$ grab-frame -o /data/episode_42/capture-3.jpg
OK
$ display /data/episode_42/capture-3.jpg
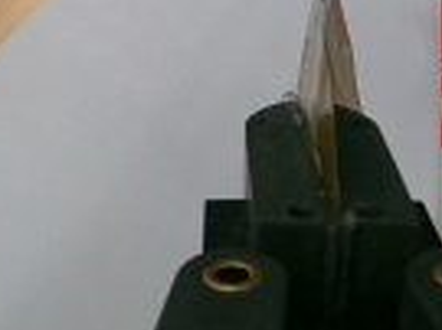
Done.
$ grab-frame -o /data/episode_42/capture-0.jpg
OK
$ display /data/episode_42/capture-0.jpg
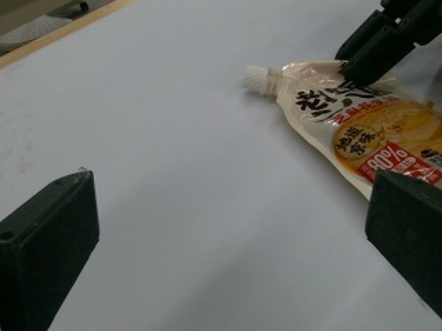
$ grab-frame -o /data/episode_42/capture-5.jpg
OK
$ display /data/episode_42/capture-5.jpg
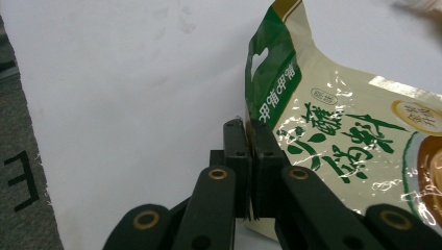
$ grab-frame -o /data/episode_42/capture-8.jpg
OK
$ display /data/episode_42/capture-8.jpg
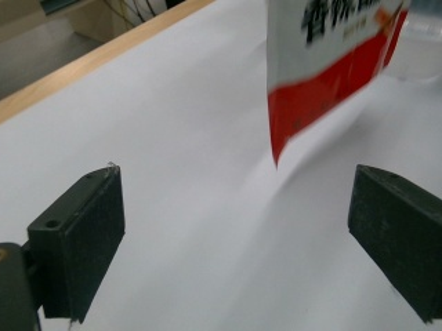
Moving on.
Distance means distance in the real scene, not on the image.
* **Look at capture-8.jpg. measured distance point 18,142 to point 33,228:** 30.9 cm.
